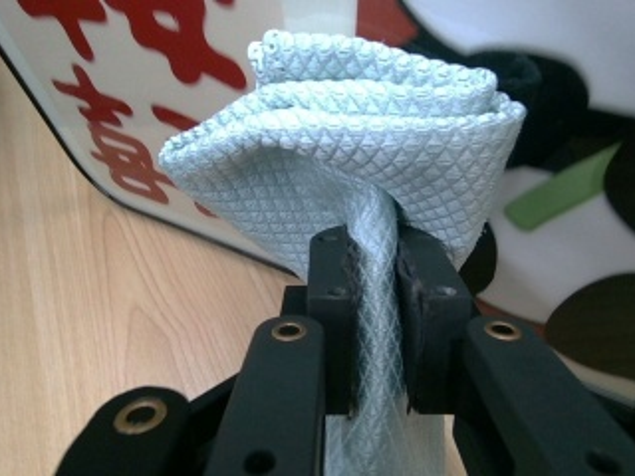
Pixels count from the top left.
Query: The bunched cloth at pixel <352, 129> is less than 7 in from camera, true?
Result: yes
Query: Of the point at <157, 248> and the point at <558, 44>, which sits deeper in the scene?
Result: the point at <157, 248>
Query: How far is the board at pixel <632, 149> from where the picture was taken (inches)? A rough figure will do.
Result: about 3 in
Query: Camera distance of the point at <72, 352> (inches)? A rough figure will do.
Result: about 7 in
Query: distance from camera to the point at <272, 213> (inches)? A rough figure will do.
Result: about 4 in
Query: Report the depth value at the point at <100, 308>. (Unit: inches) A rough figure will do.
Result: about 7 in
Query: Camera distance of the point at <578, 235> (inches)? A rough figure will do.
Result: about 3 in
Query: Given 1 in, is the point at <199, 421> nearer the camera than that?
Result: no
